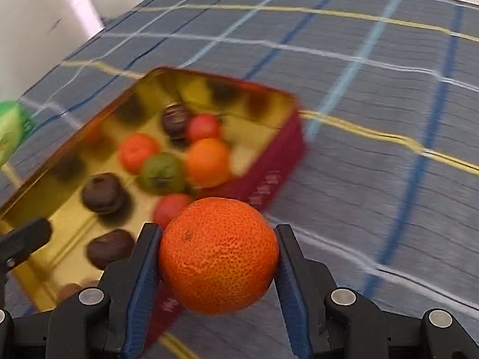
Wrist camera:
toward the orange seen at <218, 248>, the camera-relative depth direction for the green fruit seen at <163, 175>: closer
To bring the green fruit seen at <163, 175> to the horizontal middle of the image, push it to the right.
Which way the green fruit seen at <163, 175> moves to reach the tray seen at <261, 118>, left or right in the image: right.
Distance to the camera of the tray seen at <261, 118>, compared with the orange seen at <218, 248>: farther.
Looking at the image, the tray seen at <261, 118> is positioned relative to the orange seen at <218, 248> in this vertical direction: up.
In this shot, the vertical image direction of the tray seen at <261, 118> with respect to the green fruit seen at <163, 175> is up.
